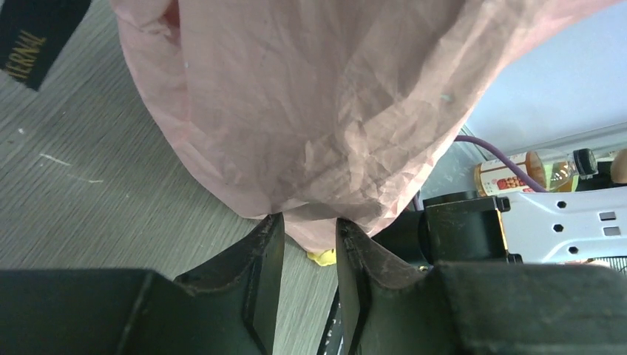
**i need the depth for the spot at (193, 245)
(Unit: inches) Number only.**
10.0

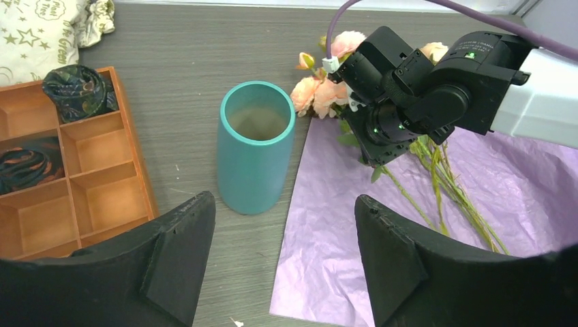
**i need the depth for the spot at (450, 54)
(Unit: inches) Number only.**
10.1

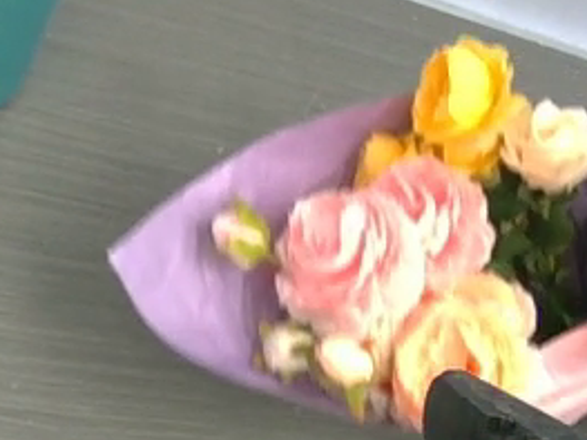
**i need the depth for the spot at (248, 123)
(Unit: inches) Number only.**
28.4

